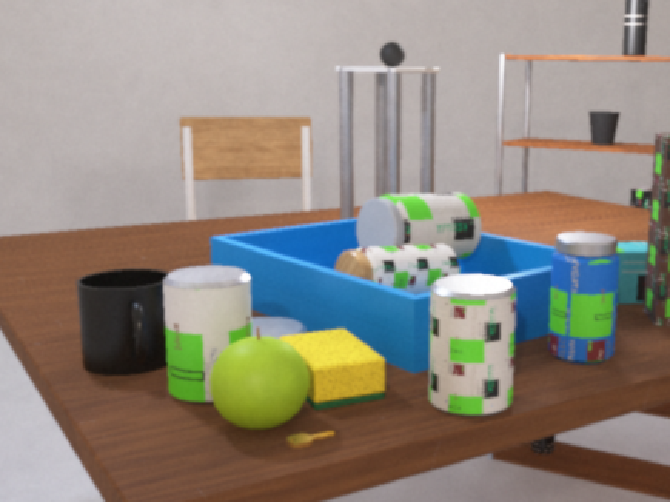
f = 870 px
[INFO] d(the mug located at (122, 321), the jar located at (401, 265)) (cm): 31
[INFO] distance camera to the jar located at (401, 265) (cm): 99
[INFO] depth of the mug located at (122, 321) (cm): 86
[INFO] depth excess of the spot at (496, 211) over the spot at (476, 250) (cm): 64
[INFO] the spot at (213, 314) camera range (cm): 77
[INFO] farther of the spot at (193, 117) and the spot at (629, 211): spot at (193, 117)
